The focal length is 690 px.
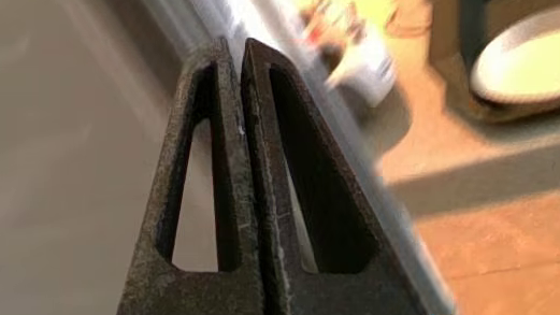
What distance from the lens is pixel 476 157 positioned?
0.472 m

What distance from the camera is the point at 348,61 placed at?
1.796 feet

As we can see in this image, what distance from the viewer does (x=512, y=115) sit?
1.553ft

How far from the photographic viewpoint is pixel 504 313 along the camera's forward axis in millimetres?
1523

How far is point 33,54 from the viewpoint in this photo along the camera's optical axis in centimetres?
32.1

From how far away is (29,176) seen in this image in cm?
38.5

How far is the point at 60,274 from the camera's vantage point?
439 mm

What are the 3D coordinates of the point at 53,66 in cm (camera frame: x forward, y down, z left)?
(32.4, -4.5, 11.1)

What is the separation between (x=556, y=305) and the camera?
1.487 meters

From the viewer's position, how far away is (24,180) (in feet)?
1.277
